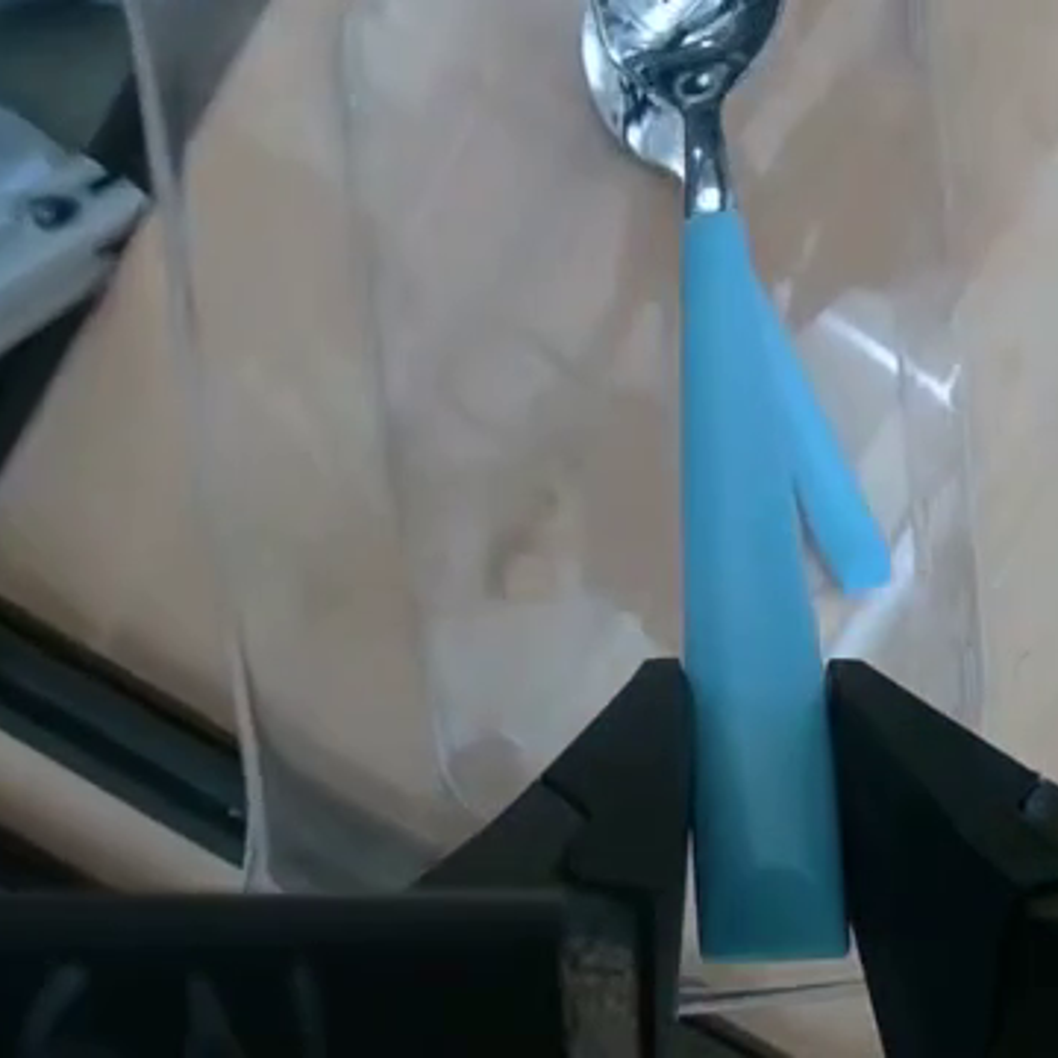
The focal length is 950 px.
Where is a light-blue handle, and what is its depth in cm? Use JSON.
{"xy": [768, 886], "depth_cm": 8.4}
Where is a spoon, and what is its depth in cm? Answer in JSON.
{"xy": [841, 501], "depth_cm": 22.9}
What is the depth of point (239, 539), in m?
0.247
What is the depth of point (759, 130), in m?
0.239
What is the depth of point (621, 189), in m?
0.239
